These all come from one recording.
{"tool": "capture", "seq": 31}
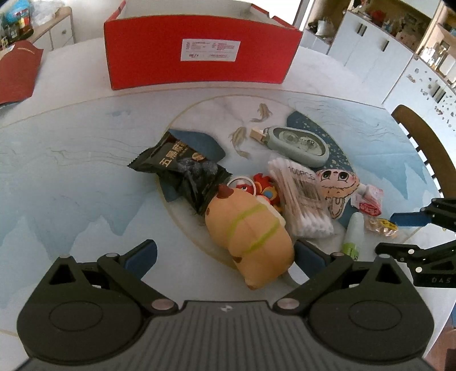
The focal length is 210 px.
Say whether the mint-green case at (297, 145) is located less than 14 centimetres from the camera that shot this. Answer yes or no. No.
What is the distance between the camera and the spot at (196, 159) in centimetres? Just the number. 18.1
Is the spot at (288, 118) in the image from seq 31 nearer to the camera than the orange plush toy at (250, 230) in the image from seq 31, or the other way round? orange plush toy at (250, 230) in the image from seq 31
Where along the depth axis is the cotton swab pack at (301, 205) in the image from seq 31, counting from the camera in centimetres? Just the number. 16.7
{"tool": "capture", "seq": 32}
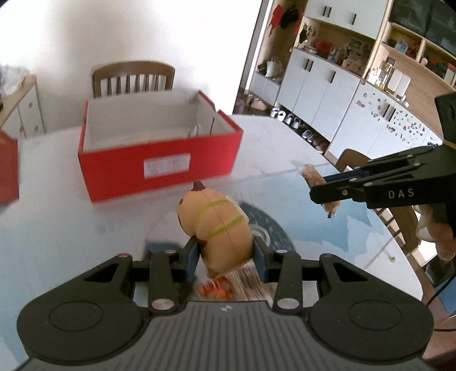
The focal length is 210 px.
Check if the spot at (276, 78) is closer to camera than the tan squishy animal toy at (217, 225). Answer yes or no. No.
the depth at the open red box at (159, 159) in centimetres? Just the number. 32.7
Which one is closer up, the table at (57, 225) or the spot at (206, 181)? table at (57, 225)
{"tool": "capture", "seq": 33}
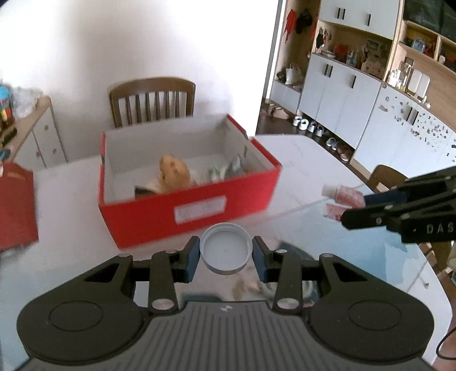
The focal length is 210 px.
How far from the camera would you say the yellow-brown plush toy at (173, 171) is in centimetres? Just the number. 35.7
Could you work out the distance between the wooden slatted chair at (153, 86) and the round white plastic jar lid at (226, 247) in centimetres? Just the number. 107.0
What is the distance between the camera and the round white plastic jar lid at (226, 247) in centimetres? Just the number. 15.2
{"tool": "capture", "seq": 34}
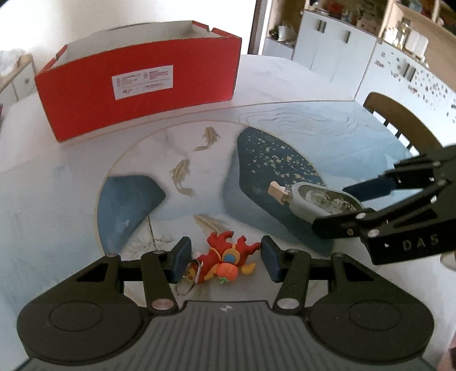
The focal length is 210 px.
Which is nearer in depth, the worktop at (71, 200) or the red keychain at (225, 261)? red keychain
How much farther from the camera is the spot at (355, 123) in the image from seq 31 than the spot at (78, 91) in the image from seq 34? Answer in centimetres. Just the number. 12.8
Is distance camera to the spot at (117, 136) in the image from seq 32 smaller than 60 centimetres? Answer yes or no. Yes.
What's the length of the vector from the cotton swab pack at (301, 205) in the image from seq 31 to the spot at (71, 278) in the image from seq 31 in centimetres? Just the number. 16.4
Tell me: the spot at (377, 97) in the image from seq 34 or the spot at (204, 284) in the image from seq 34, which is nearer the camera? spot at (204, 284) in the image from seq 34
